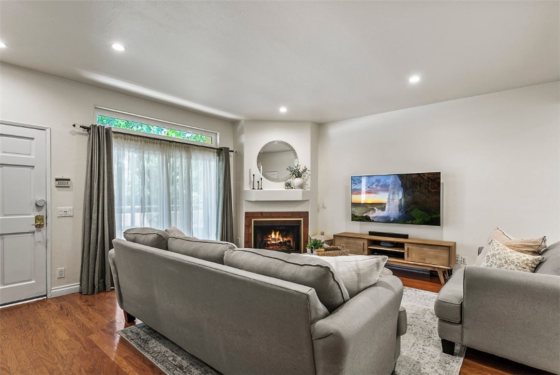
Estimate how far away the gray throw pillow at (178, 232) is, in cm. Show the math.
Edges: (165, 230), (188, 236)
True size ≈ 21.9 cm
Apparent size = √((188 - 165)² + (236 - 230)²) = 24 px
Focal length ≈ 280 px
Depth = focal length × true size / apparent size = 280 × 21.9 / 24 = 255.5 cm
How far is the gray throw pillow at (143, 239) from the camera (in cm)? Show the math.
Edges: (123, 232), (167, 242)
True size ≈ 38.1 cm
Apparent size = √((167 - 123)² + (242 - 232)²) = 45 px
Depth = focal length × true size / apparent size = 280 × 38.1 / 45 = 237.1 cm
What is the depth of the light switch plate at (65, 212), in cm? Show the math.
Edges: (56, 212), (73, 211)
True size ≈ 20.0 cm
Apparent size = √((73 - 56)² + (212 - 211)²) = 17 px
Depth = focal length × true size / apparent size = 280 × 20.0 / 17 = 329.4 cm
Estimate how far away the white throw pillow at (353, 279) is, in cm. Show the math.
Edges: (323, 259), (387, 256)
True size ≈ 36.2 cm
Apparent size = √((387 - 323)² + (259 - 256)²) = 64 px
Depth = focal length × true size / apparent size = 280 × 36.2 / 64 = 158.4 cm
